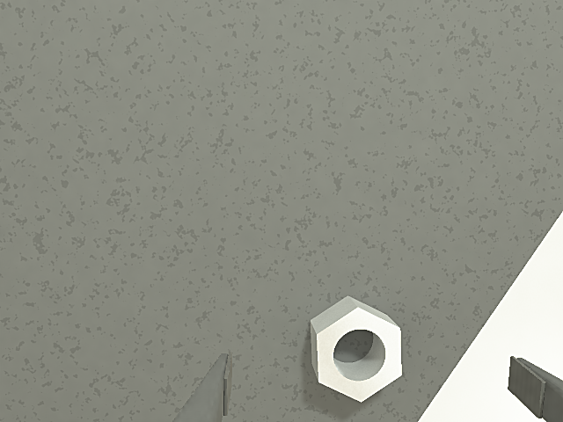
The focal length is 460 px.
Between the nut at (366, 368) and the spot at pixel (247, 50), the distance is 0.160 metres.
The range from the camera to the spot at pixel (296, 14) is 0.216 metres.
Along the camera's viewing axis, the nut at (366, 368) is 0.221 metres out.
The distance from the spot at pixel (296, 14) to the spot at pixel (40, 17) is 0.115 metres.
